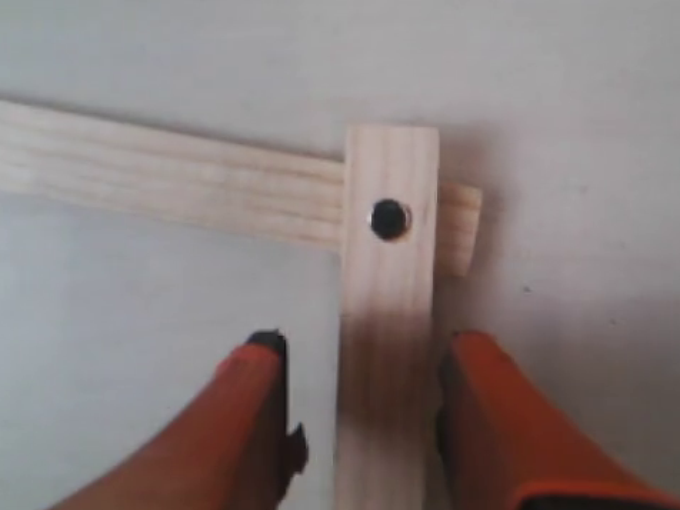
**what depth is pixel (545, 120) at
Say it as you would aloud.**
One hundred thirty-eight millimetres

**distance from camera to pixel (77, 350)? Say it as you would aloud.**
One hundred forty-eight millimetres

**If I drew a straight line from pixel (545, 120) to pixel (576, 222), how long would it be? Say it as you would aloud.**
Twenty-one millimetres

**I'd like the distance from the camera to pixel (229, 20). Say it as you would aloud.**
One hundred forty millimetres

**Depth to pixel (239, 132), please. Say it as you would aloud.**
One hundred forty-one millimetres

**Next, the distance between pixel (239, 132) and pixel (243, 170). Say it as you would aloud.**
Ten millimetres

